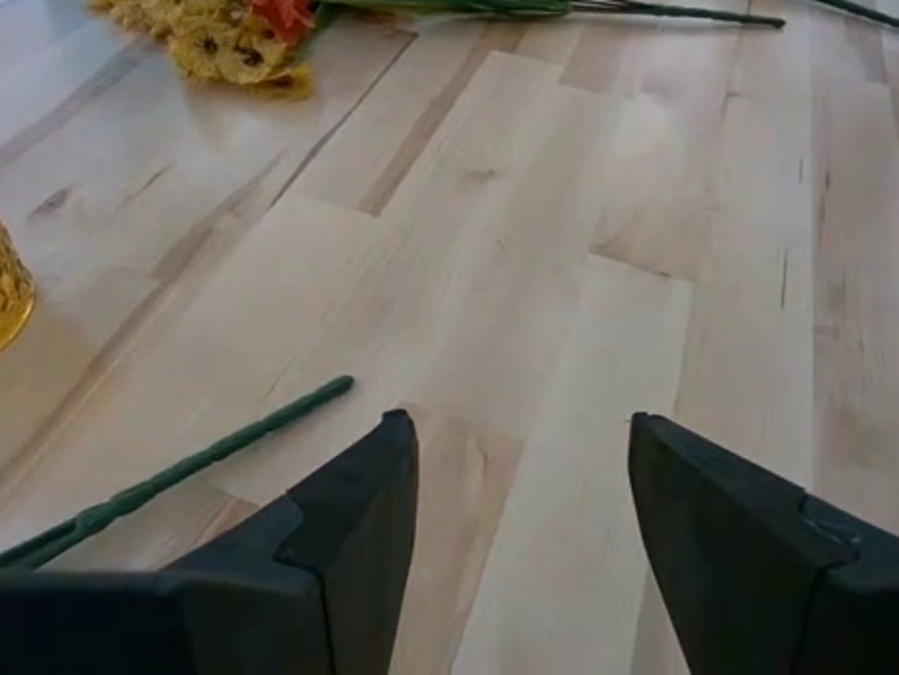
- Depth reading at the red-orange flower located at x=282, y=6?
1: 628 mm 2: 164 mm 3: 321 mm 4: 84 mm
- 3: 321 mm
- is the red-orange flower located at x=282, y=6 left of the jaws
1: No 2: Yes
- 2: Yes
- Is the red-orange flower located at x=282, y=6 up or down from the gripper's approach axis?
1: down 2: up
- 2: up
